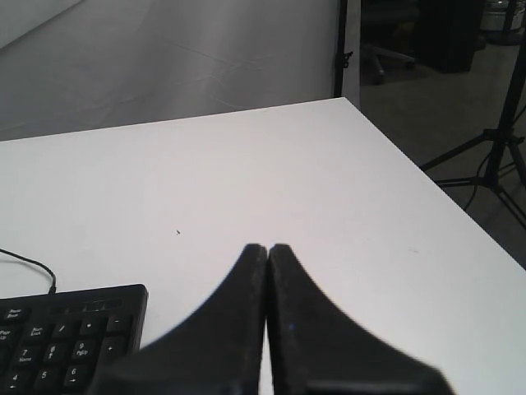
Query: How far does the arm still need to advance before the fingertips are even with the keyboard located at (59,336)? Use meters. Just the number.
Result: 0.135
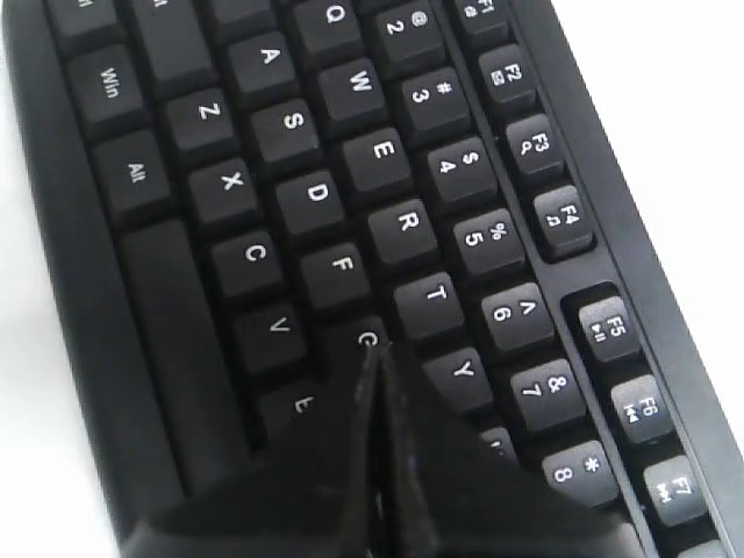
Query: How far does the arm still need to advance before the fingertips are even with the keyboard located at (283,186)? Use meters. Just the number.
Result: 0.039
